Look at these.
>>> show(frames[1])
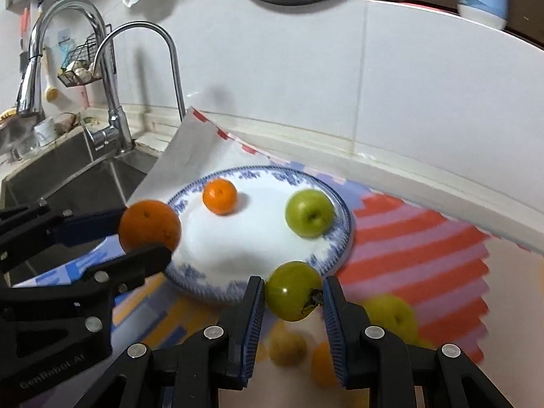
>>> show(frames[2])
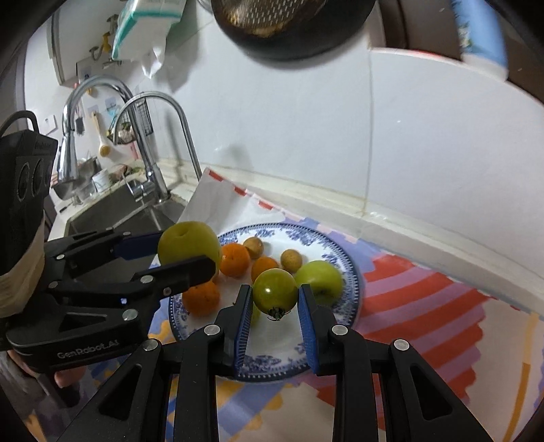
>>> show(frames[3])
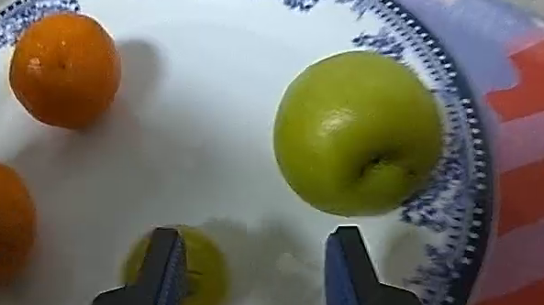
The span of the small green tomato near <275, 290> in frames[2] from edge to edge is 3 centimeters.
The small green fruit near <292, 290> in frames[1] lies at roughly 12 centimeters from the camera.
